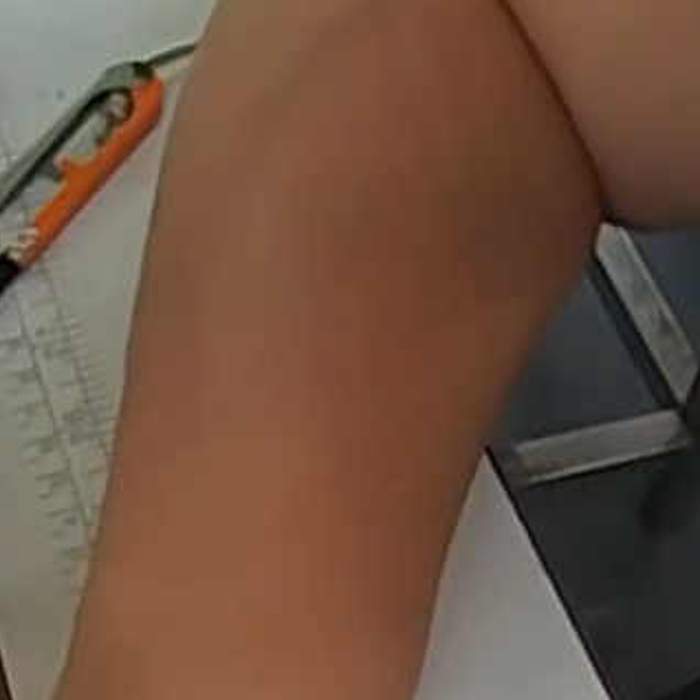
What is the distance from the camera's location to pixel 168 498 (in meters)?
0.281

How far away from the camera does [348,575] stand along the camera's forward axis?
271 mm

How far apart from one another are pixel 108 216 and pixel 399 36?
94 millimetres

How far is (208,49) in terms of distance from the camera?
348 mm

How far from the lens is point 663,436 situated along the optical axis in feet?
3.616

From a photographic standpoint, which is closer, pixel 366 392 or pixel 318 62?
pixel 366 392

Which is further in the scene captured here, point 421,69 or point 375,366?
point 421,69

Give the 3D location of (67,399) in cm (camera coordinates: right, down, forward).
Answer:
(-6.5, 1.1, 35.3)

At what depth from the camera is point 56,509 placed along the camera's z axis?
0.337 meters

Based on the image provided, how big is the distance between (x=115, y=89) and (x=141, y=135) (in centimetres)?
1.4

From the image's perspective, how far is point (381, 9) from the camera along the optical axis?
340 millimetres

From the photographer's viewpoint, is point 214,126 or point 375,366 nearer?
point 375,366

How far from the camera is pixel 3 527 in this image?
1.085ft

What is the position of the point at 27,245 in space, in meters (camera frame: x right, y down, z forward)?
(-0.079, -0.026, 0.376)

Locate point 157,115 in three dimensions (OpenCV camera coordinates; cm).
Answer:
(-5.0, -6.1, 40.2)

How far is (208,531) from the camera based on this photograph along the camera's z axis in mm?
273

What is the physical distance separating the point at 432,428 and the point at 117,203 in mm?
126

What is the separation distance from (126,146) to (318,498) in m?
0.153

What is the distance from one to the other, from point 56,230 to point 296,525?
141mm

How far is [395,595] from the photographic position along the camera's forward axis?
0.917 feet

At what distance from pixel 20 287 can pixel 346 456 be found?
0.404 ft
